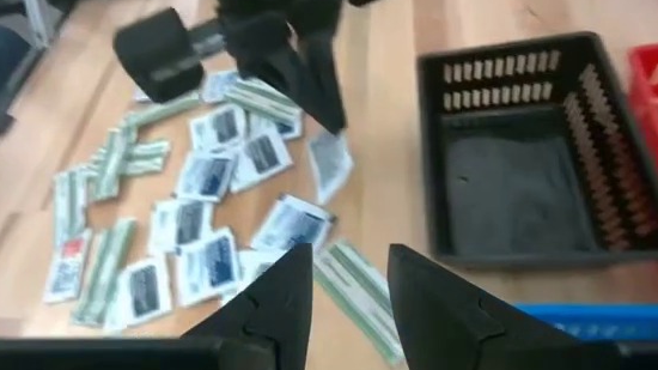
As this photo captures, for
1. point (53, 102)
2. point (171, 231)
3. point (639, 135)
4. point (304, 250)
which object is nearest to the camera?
point (304, 250)

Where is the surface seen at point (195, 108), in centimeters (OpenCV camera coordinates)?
(-13.6, -7.8, 39.1)

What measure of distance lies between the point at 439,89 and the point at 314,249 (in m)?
0.150

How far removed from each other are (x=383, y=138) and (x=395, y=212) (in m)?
0.069

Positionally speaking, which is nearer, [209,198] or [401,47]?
[209,198]

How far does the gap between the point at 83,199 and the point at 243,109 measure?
174 mm

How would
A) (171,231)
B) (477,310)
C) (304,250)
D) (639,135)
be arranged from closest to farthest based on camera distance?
(477,310) < (304,250) < (639,135) < (171,231)

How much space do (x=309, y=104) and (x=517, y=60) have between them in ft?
0.497

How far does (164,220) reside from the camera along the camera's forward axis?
1.052 ft

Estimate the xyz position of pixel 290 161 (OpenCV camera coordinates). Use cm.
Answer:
(-3.3, -2.0, 32.6)

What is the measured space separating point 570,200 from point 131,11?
57.3 cm

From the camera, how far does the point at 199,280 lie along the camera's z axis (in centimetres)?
28.2

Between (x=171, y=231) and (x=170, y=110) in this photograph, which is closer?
(x=171, y=231)

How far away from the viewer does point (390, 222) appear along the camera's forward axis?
0.278 metres

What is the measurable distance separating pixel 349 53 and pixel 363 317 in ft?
0.829

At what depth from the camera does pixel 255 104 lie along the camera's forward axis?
368 mm

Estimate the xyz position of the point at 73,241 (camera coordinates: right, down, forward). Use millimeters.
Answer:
(-226, 50, 332)

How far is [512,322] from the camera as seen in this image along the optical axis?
6.4cm

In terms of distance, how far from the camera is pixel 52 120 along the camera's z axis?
1.433 ft

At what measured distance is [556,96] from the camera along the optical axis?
286 mm

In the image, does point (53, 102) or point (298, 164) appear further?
point (53, 102)

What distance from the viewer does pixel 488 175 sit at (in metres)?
0.278

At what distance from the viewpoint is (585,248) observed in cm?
23.7
